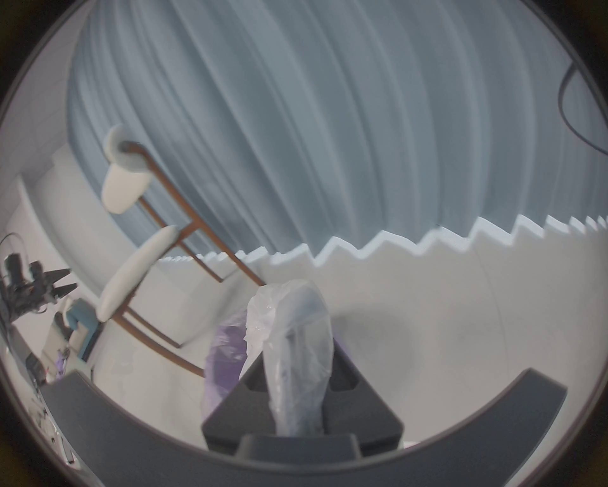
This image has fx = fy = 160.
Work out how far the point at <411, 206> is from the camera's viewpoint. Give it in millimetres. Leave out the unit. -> 438
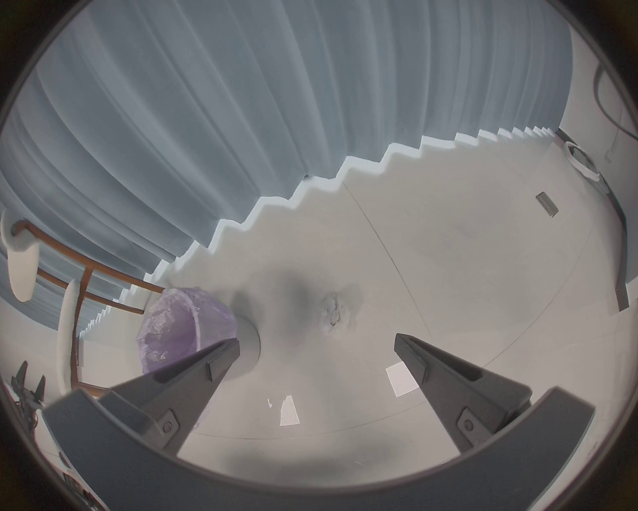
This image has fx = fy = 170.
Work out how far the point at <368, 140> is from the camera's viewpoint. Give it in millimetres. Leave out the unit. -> 535
